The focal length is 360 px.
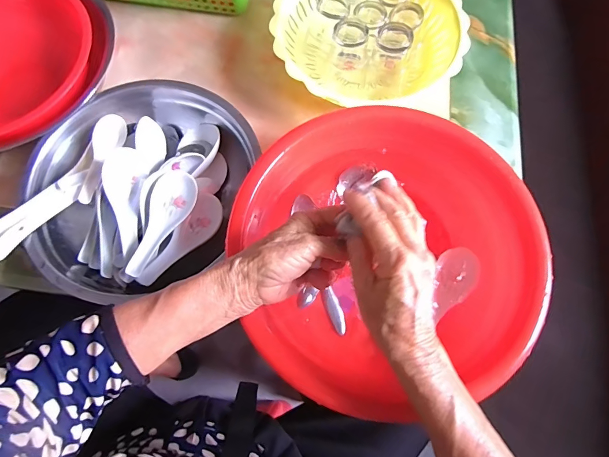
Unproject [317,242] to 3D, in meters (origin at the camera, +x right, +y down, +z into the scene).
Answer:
(0.011, 0.012, 0.303)

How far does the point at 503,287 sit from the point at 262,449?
332 millimetres

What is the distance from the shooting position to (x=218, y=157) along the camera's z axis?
456mm

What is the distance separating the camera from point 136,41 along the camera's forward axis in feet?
1.771

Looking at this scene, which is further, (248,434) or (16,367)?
(248,434)

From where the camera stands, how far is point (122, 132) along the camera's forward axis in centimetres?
44.0

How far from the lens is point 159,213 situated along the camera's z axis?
40.2 cm

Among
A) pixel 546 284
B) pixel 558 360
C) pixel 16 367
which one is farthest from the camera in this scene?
pixel 558 360

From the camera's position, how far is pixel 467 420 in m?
0.253

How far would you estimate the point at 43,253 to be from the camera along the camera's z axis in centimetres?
37.8

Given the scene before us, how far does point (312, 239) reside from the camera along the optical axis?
302 mm

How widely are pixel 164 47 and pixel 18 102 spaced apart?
237 mm

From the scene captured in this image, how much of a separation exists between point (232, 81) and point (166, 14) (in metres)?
0.178

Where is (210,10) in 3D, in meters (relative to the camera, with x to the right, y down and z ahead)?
(-0.143, -0.329, 0.540)

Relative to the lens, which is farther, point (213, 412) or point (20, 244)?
point (213, 412)

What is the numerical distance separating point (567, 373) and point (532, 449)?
0.204 meters

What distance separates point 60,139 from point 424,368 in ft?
1.507

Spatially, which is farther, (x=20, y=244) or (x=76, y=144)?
(x=76, y=144)

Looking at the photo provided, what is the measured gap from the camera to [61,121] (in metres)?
0.427

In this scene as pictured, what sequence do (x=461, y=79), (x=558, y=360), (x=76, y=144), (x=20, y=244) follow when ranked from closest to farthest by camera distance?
1. (x=20, y=244)
2. (x=76, y=144)
3. (x=461, y=79)
4. (x=558, y=360)

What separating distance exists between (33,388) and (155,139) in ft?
0.953

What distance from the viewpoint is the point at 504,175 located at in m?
0.370

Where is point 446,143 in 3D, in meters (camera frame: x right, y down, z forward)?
(0.157, -0.093, 0.394)
